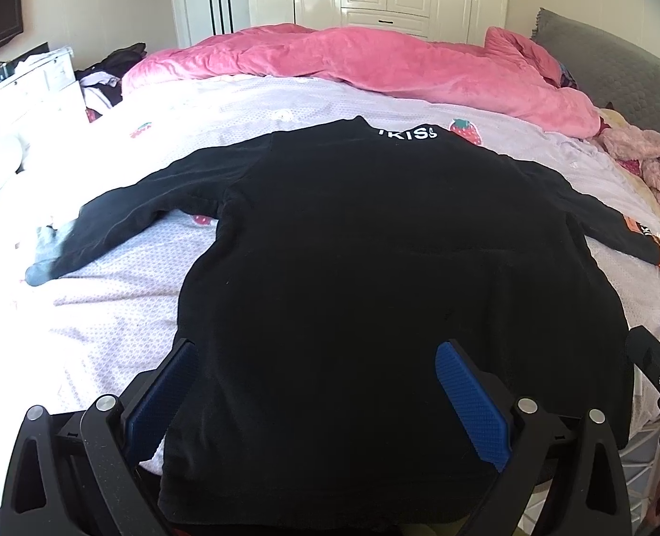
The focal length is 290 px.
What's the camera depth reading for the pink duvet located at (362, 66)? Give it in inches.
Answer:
Roughly 20.6 inches
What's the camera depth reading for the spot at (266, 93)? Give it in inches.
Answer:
Roughly 19.1 inches
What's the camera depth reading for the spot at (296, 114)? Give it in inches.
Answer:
Roughly 16.6 inches
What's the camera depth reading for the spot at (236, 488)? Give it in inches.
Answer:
Roughly 4.8 inches
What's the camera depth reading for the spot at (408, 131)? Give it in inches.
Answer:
Roughly 15.3 inches
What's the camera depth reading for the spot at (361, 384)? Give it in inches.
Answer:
Roughly 6.5 inches
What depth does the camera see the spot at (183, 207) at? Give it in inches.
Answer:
Roughly 9.8 inches
